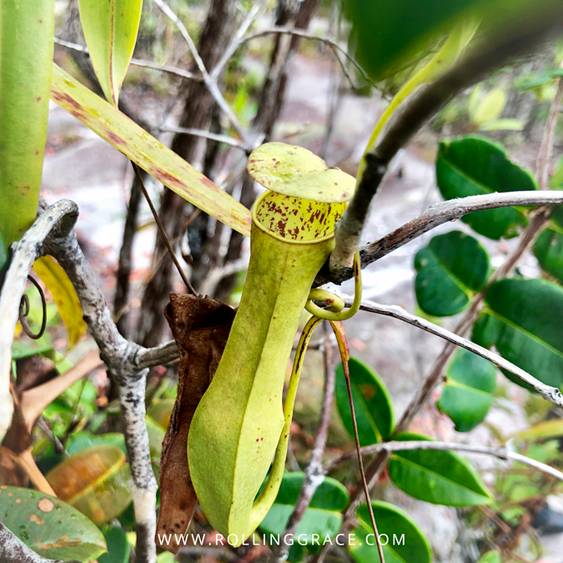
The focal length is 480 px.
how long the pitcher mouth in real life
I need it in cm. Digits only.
2.7
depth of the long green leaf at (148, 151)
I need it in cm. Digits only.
15.2
